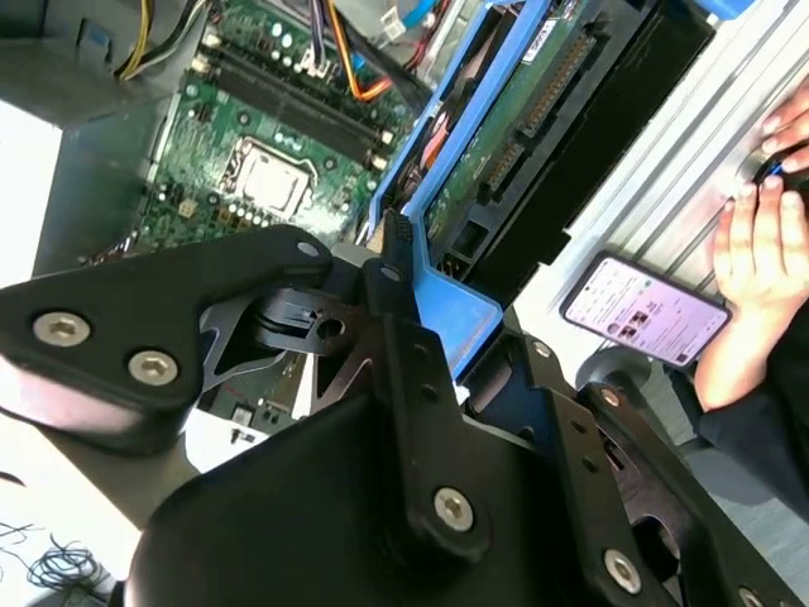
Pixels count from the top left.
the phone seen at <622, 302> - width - 79 millimetres
